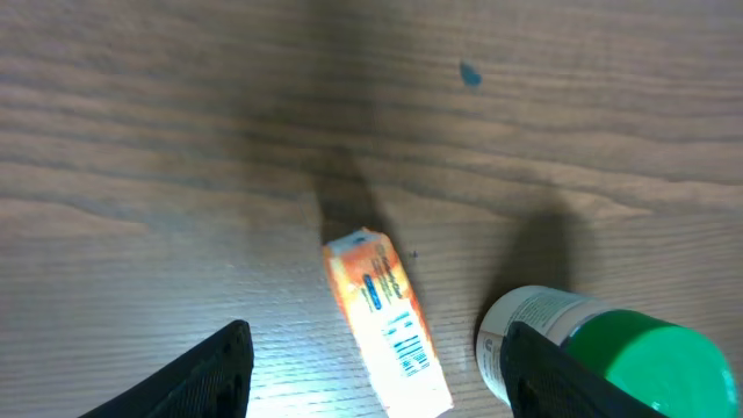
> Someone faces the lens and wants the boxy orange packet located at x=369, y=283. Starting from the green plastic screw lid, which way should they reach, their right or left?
right
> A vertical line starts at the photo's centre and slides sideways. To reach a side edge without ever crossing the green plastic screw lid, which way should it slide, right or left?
left
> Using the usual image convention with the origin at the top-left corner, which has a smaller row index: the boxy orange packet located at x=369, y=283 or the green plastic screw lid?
the boxy orange packet
